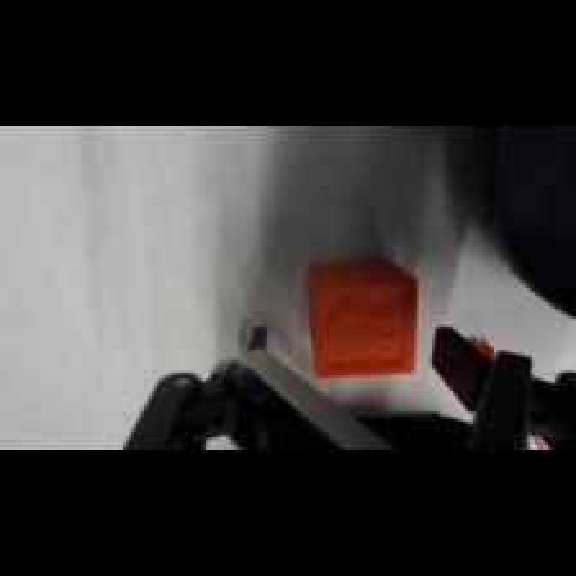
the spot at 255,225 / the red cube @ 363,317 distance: 9.1 centimetres
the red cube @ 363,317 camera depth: 16.6 centimetres
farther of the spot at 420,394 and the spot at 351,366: The spot at 420,394
